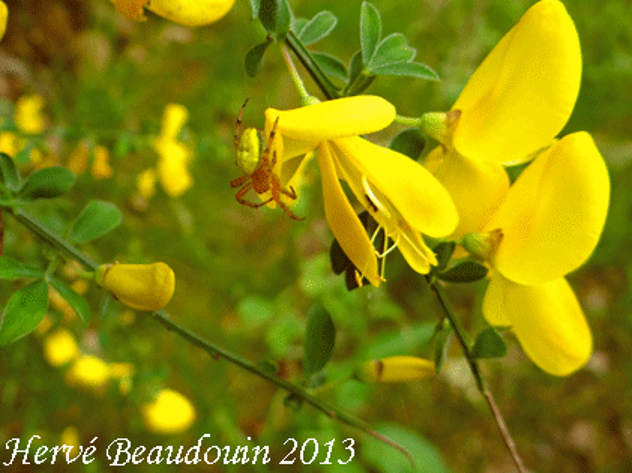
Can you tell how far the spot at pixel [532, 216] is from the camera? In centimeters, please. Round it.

9

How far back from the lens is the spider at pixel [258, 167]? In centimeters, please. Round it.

9

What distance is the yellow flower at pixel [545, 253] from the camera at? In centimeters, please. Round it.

9

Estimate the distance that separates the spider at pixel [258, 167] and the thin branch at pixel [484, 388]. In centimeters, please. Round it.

4

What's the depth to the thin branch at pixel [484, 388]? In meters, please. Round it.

0.10

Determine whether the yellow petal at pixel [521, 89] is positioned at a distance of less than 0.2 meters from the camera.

yes

